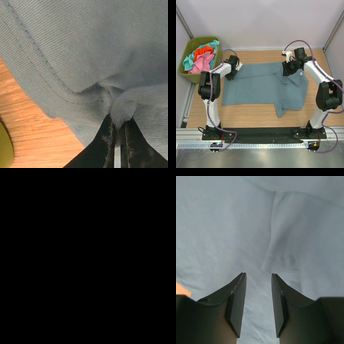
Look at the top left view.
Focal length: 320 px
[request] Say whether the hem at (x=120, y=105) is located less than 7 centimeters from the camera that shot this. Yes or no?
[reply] No.
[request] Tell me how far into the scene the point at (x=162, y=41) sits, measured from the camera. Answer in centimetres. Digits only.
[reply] 11.5
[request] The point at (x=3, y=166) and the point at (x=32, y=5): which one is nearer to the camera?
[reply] point at (x=32, y=5)
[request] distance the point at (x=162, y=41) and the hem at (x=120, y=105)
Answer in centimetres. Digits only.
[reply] 3.8
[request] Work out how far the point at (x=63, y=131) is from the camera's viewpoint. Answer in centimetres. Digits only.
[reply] 18.0
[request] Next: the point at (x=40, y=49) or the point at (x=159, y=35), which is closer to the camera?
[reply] point at (x=159, y=35)
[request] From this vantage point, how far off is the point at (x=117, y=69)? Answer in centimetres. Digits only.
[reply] 13.3
